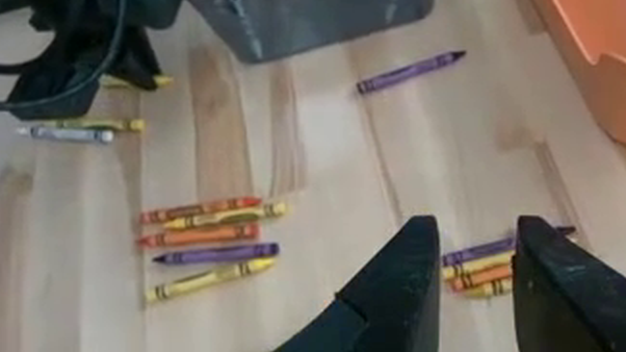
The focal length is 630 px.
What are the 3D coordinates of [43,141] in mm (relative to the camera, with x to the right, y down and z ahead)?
(-219, -30, 567)

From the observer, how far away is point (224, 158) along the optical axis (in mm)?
507

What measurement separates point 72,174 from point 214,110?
12.2 cm

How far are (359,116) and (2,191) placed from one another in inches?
11.53

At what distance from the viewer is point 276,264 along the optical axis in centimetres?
45.4

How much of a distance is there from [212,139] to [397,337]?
1.524 feet

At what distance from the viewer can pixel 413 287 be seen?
3.03 inches

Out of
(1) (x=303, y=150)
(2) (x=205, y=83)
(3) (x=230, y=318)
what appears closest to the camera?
(3) (x=230, y=318)

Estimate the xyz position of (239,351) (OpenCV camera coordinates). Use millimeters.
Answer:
(-45, 115, 433)

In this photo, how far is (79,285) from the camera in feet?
1.61

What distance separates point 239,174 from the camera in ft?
1.63

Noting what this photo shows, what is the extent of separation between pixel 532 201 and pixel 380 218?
108mm

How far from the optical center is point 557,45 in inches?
18.12

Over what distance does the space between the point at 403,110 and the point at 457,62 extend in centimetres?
6.1

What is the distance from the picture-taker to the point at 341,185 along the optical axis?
468 millimetres

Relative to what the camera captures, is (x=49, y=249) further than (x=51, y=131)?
No

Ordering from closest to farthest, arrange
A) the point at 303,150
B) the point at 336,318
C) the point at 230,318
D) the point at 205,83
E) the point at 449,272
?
the point at 336,318, the point at 449,272, the point at 230,318, the point at 303,150, the point at 205,83

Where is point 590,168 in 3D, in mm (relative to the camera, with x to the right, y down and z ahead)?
(196, -5, 417)

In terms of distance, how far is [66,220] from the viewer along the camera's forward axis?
52.1cm

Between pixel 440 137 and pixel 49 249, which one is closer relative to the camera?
pixel 440 137

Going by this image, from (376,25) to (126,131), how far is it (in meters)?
0.22

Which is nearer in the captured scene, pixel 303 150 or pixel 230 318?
pixel 230 318

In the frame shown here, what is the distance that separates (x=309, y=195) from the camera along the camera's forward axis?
47.2 cm
